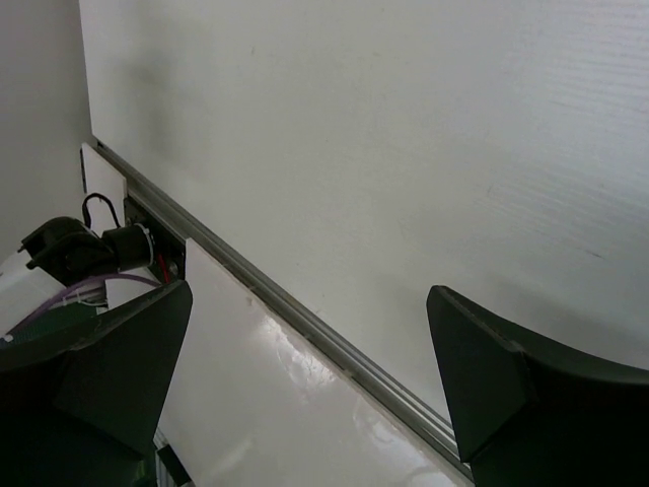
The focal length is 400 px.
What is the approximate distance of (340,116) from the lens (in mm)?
290

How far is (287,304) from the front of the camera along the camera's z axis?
39.3cm

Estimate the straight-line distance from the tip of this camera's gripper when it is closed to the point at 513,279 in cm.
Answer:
13.9

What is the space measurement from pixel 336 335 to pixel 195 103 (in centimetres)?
28.9

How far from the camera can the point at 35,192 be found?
722 mm

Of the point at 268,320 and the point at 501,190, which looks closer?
the point at 501,190

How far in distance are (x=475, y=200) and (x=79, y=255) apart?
0.47 metres

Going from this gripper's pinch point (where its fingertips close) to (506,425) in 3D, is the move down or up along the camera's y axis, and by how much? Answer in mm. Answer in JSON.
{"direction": "down", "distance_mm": 22}

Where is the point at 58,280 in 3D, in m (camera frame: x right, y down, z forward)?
(-0.328, 0.038, 0.484)

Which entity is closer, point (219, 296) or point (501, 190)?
point (501, 190)

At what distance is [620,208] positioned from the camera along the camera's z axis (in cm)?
18.4

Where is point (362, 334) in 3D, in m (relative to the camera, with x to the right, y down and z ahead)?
(0.031, 0.069, 0.326)

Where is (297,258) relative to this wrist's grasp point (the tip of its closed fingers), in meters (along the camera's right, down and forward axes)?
(-0.018, -0.009, 0.214)

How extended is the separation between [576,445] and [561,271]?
0.17m

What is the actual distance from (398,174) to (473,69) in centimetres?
7.7

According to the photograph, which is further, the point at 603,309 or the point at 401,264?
the point at 401,264

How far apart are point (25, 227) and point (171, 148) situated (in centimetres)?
45.3

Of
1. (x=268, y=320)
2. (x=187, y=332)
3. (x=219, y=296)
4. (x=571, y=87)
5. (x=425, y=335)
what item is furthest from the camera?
(x=187, y=332)

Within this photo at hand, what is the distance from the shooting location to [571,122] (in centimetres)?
19.0

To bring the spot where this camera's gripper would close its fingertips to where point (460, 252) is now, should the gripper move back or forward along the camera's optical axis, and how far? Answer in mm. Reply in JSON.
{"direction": "forward", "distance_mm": 97}

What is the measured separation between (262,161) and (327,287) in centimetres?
13.1

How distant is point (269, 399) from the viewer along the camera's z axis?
17.70 inches

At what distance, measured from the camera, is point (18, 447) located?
0.221 ft

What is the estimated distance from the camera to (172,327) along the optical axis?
0.13 meters

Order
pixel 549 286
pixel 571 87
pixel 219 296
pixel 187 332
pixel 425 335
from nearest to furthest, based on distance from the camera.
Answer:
pixel 571 87, pixel 549 286, pixel 425 335, pixel 219 296, pixel 187 332

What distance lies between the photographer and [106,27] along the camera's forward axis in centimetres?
54.9

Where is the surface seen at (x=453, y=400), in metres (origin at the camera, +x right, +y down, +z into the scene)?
(0.039, 0.046, 0.120)
